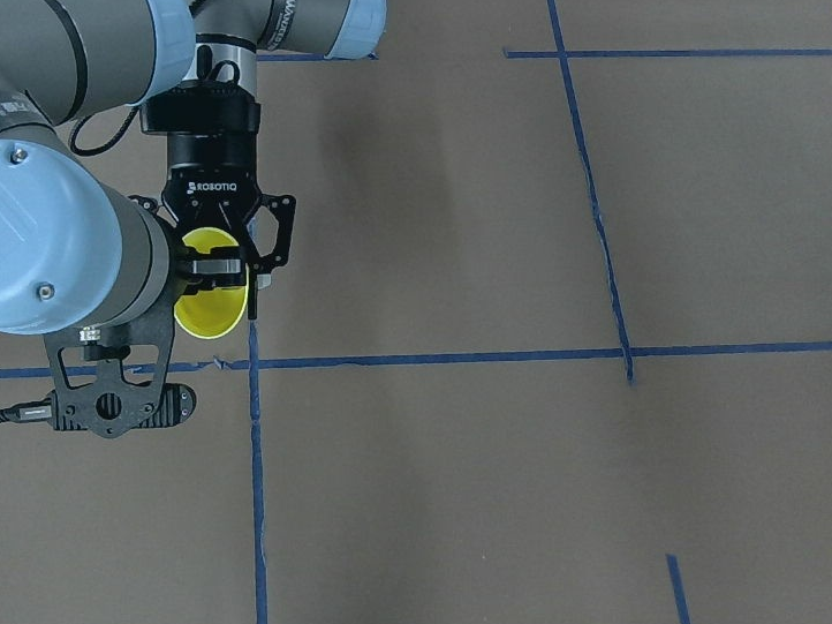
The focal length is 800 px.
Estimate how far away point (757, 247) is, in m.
0.918
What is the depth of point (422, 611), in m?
0.745
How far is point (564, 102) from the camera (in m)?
0.990
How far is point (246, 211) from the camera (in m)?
0.659
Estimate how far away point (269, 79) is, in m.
0.978
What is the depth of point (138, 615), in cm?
73.3
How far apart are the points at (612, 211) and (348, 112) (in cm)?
33.2
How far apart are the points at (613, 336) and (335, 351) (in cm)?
30.5
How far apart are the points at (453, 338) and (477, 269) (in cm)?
8.9
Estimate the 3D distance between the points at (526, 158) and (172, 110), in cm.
52.5
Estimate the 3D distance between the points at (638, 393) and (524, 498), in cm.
17.4
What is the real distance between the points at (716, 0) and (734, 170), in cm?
26.7
